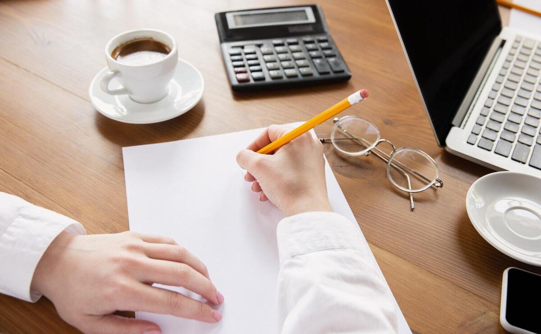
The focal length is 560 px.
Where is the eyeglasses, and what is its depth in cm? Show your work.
Position in the image: (398, 162)
Endpoints: (334, 125), (441, 186)
Apparent size = √((441 − 334)² + (186 − 125)²) = 123 px
Real size ≈ 13.9 cm
Distance from the camera = focal length × real size / apparent size = 560 × 13.9 / 123 = 63.3 cm
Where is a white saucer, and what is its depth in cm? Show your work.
Position in the image: (155, 111)
Endpoints: (94, 106), (204, 88)
Apparent size = √((204 − 94)² + (106 − 88)²) = 111 px
Real size ≈ 12.8 cm
Distance from the camera = focal length × real size / apparent size = 560 × 12.8 / 111 = 64.6 cm
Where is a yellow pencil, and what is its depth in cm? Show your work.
Position in the image: (316, 120)
Endpoints: (260, 153), (367, 91)
Apparent size = √((367 − 260)² + (153 − 91)²) = 124 px
Real size ≈ 12.3 cm
Distance from the camera = focal length × real size / apparent size = 560 × 12.3 / 124 = 55.5 cm
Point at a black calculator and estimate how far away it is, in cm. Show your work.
Position in the image: (279, 48)
Endpoints: (219, 39), (343, 59)
Apparent size = √((343 − 219)² + (59 − 39)²) = 126 px
Real size ≈ 16.2 cm
Distance from the camera = focal length × real size / apparent size = 560 × 16.2 / 126 = 72.0 cm
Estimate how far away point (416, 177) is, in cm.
61.0
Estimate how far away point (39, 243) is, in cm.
48.4
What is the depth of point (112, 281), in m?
0.467
